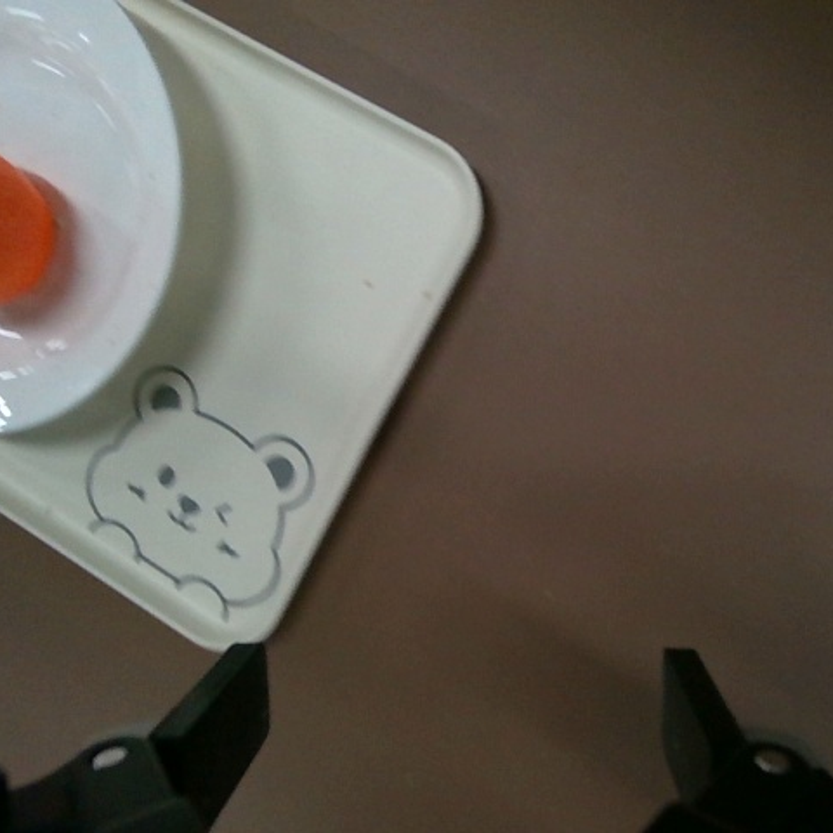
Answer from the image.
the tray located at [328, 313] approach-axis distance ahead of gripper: 15.7 centimetres
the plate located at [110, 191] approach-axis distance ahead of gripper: 17.9 centimetres
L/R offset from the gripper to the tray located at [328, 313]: left by 7.3 centimetres
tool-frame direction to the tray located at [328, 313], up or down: up
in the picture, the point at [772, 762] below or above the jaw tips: below
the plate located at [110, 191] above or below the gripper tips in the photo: above
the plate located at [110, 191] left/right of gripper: left
